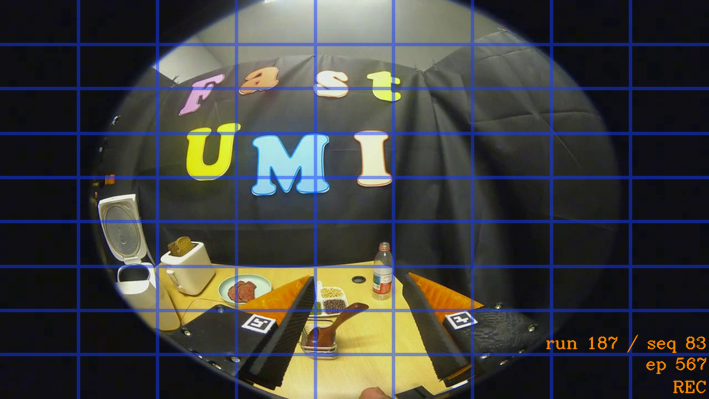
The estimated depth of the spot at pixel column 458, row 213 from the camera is 65.1 centimetres.
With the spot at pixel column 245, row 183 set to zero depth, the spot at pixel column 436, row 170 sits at 11.6 centimetres.
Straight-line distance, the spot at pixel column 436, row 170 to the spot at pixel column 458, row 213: 27.7 centimetres.
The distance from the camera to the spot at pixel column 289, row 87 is 69.1 centimetres.
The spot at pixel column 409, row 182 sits 84.9 centimetres from the camera.
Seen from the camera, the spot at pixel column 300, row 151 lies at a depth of 73.6 centimetres.
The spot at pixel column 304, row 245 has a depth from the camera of 77.1 centimetres.
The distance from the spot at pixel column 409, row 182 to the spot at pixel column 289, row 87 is 84.8 centimetres.
